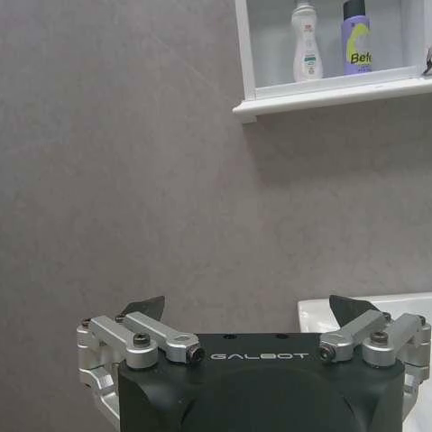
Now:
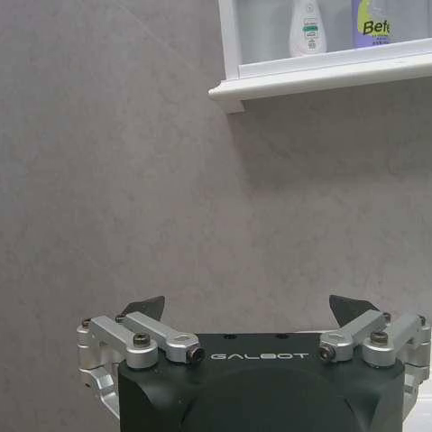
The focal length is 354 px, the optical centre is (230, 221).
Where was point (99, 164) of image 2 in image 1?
[136, 166]
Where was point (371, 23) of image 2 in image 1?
[356, 55]
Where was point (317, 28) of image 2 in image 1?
[315, 58]
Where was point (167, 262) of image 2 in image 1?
[193, 246]
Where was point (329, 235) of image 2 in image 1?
[326, 222]
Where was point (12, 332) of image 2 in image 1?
[60, 308]
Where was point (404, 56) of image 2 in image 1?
[382, 81]
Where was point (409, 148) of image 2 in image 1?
[389, 150]
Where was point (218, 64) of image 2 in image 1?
[238, 86]
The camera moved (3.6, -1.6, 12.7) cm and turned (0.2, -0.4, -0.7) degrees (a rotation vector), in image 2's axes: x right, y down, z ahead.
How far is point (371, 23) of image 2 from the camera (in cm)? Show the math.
In image 1: (356, 55)
Lens distortion: small
With the camera's turn undone = (356, 55) rotated by (-0.2, 0.4, 0.7) degrees = (361, 58)
Shift in y = 58 - 23 = 35 px
Pixels from centre = 58 - 221 = -163 px
Depth = (focal length * move down - pixels from centre * move ahead) / shift = (354 * (-1.6) - (-163) * 12.7) / 35 = (-566.4 - (-2070.1)) / 35 = 1503.7 / 35 = 43.0 cm
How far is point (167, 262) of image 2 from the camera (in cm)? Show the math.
In image 1: (193, 246)
Lens distortion: small
With the camera's turn undone = (193, 246) rotated by (-0.2, 0.4, 0.7) degrees = (195, 247)
Shift in x = 195 - 167 = 28 px
Pixels from centre = 195 - 230 = -35 px
Depth = (focal length * move right - pixels from centre * move ahead) / shift = (354 * 3.6 - (-35) * 12.7) / 28 = (1274.4 - (-444.5)) / 28 = 1718.9 / 28 = 61.4 cm
